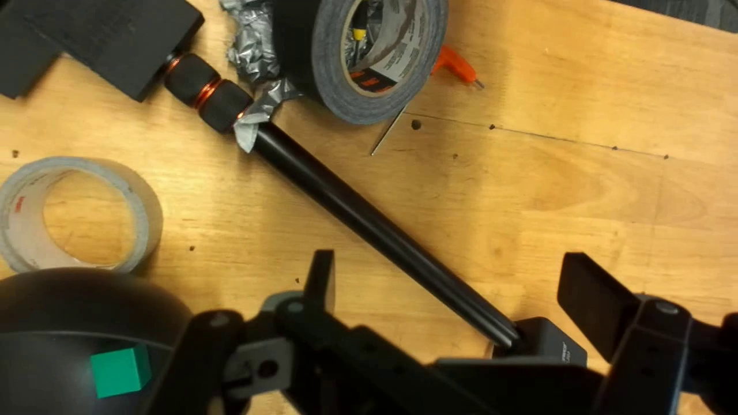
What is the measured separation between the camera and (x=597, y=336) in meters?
0.136

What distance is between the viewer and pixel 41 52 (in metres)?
0.303

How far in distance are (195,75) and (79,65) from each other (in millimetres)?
101

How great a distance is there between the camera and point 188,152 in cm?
34.5

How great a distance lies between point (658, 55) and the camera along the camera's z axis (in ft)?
1.460

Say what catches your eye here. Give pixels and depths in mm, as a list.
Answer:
- black bowl (67, 360): 328 mm
- grey tape roll (147, 210): 305 mm
- green block (119, 372): 319 mm

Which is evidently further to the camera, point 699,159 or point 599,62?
point 699,159

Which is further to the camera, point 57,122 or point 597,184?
point 597,184

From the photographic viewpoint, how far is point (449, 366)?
0.095m

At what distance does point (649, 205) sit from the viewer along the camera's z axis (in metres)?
0.463

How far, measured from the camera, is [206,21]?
13.13 inches

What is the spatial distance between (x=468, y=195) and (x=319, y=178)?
15.7 cm

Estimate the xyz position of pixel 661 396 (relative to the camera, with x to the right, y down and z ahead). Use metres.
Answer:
(0.052, 0.033, 0.076)

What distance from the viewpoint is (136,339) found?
23.2 centimetres

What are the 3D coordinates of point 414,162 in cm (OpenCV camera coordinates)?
(4.0, -4.4, 39.3)

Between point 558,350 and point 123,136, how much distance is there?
419 millimetres

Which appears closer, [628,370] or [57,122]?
[628,370]

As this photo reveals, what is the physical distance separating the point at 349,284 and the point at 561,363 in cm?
30.3
